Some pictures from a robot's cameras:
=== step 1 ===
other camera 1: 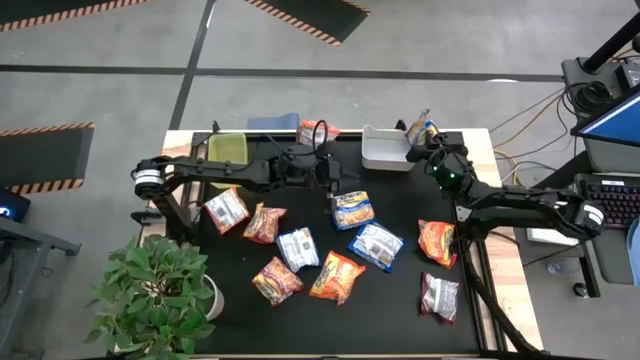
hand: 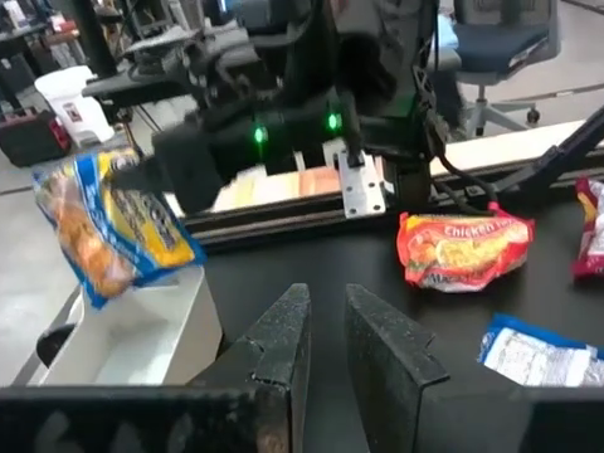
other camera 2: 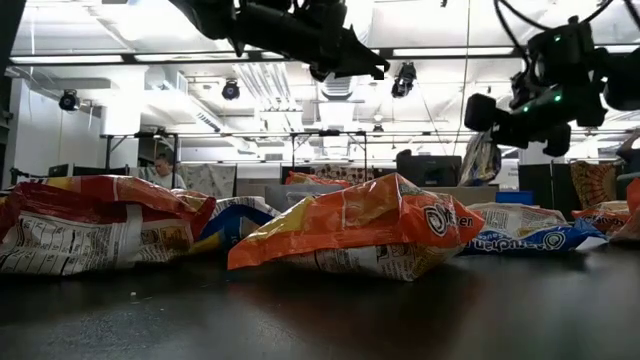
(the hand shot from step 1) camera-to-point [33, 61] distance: 3844 mm
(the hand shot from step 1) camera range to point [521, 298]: 384 mm
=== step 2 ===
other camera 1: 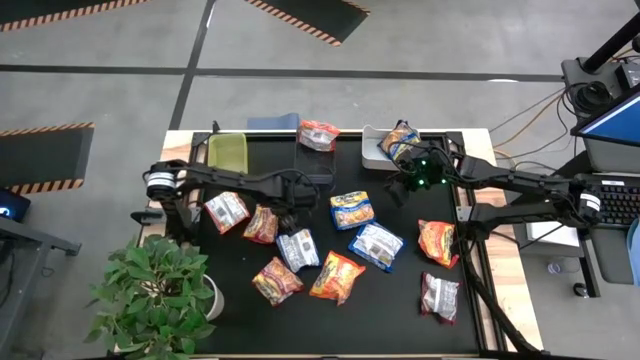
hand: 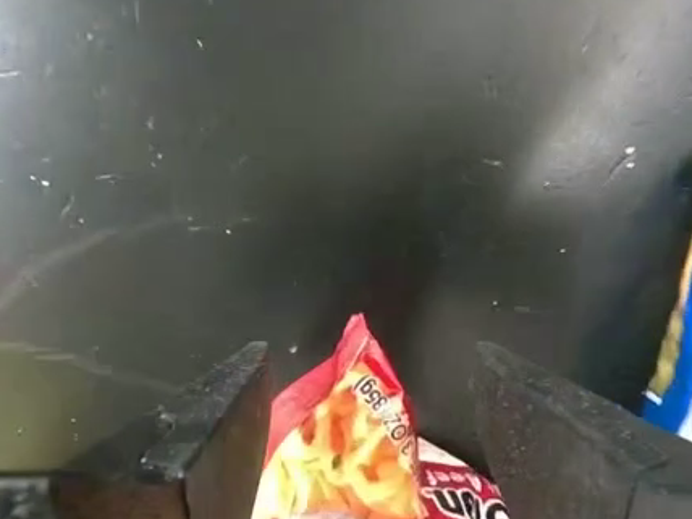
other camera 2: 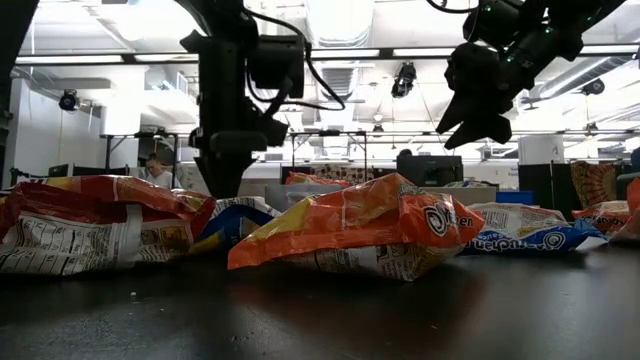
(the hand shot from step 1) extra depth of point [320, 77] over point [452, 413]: 253 mm
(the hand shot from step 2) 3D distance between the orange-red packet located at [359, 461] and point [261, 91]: 94 mm
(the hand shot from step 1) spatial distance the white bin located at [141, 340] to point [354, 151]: 298 mm
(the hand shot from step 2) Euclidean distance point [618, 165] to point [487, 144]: 32 mm
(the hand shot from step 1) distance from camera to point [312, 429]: 324 mm
